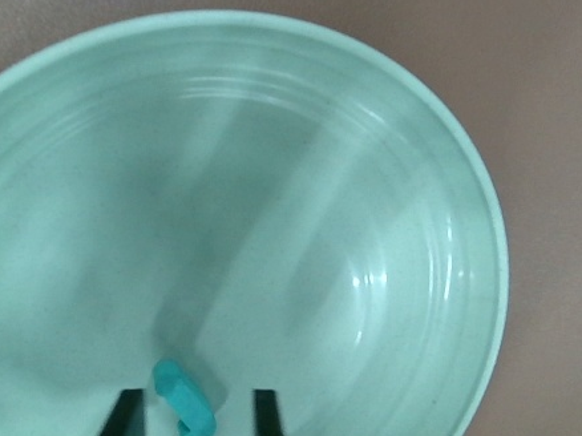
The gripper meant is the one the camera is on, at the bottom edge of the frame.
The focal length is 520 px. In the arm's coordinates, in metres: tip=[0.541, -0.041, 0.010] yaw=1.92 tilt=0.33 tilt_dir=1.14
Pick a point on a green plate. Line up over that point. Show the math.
Green plate: pixel (199, 192)
Spot straight below the gripper: (193, 403)
Error right in the image ≈ 0.006 m
Error up in the image ≈ 0.070 m
Image right, in the arm's axes = (cos(yaw), sin(yaw)) = (cos(1.92), sin(1.92)) = (-0.342, 0.940)
Image up, in the arm's axes = (-sin(yaw), cos(yaw)) = (-0.940, -0.342)
Move = error right * image right + error up * image up = 0.006 * (-0.342, 0.940) + 0.070 * (-0.940, -0.342) = (-0.068, -0.018) m
Goal = tip + move = (0.541, -0.041) + (-0.068, -0.018) = (0.473, -0.059) m
Distance to move = sqrt((-0.068)^2 + (-0.018)^2) = 0.070 m
Lined up before moving (within 0.02 m)? 0.070 >= 0.02, so no
